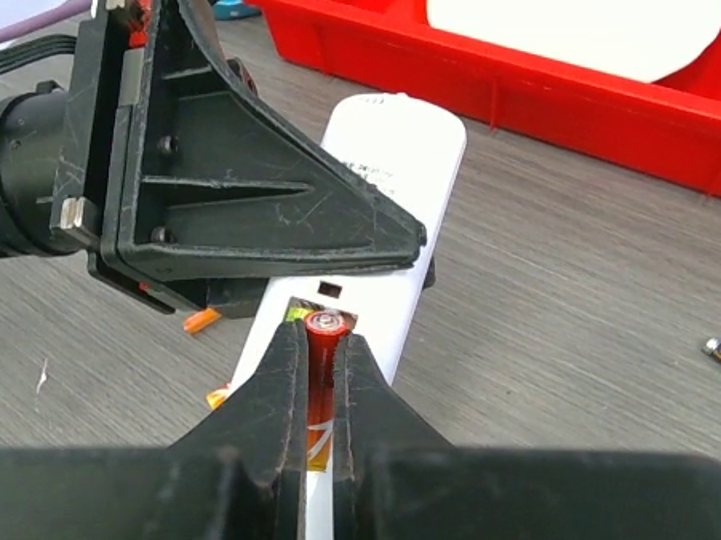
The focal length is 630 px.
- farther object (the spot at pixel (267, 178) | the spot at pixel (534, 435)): spot at pixel (534, 435)
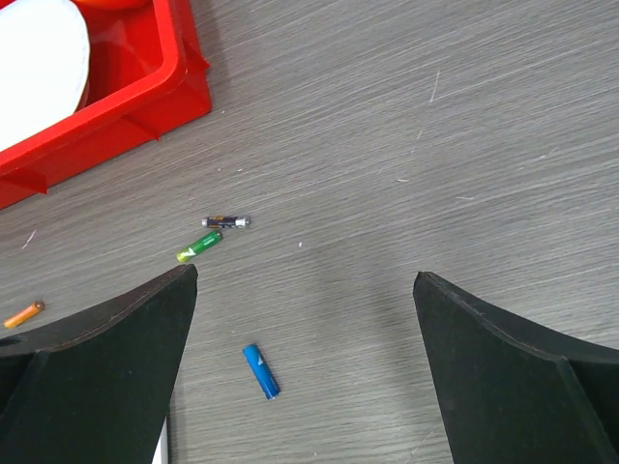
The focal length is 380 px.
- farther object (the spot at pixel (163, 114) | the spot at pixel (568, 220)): spot at pixel (163, 114)
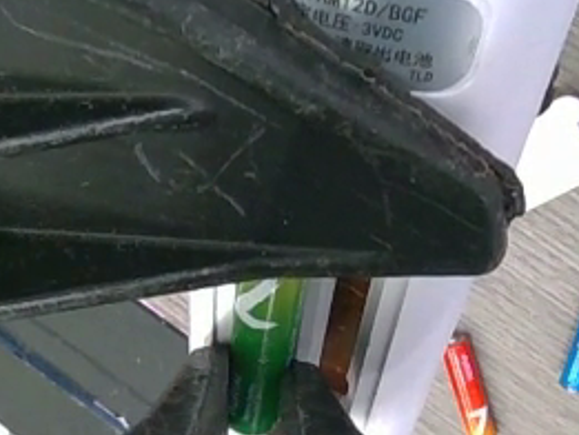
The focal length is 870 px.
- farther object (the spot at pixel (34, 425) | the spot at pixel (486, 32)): spot at pixel (34, 425)
